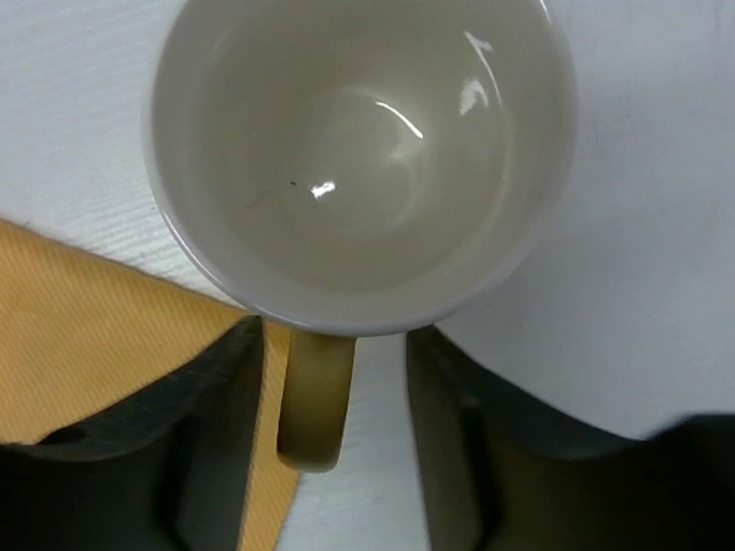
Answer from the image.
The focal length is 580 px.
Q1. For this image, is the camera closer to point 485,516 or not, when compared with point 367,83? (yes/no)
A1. Yes

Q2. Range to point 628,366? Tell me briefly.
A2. Point 628,366 appears at a camera distance of 21.2 cm.

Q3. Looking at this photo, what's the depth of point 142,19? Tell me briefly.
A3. Point 142,19 has a depth from the camera of 19.6 cm.

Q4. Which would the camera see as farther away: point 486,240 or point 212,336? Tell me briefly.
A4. In this photo, of point 486,240 and point 212,336, the more distant one is point 212,336.

